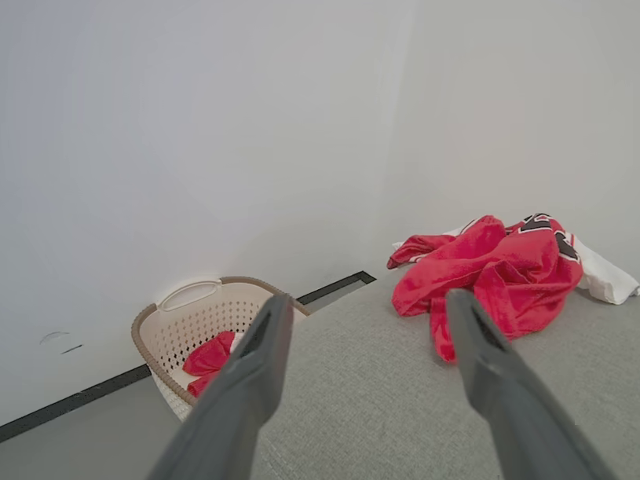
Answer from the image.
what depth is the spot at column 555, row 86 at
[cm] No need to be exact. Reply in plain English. The spot at column 555, row 86 lies at roughly 59 cm from the camera.
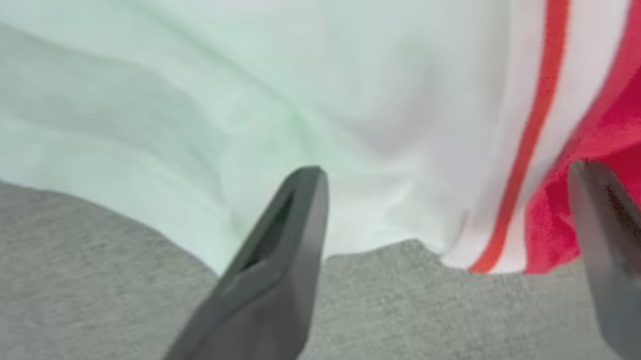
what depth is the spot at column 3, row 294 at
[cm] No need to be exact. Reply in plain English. The spot at column 3, row 294 lies at roughly 17 cm from the camera.
